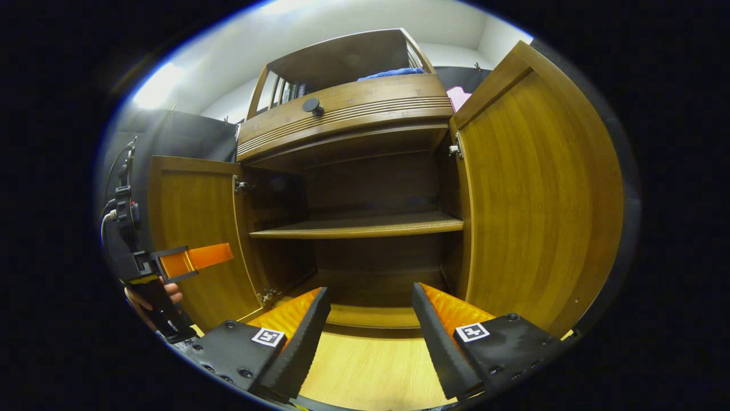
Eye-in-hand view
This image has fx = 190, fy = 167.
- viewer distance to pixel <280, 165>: 55.0 centimetres.
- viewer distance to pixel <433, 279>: 56.3 centimetres.
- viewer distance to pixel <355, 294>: 54.7 centimetres.
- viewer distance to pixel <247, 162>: 44.7 centimetres.
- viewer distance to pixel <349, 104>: 34.7 centimetres.
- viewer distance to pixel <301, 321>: 8.9 centimetres.
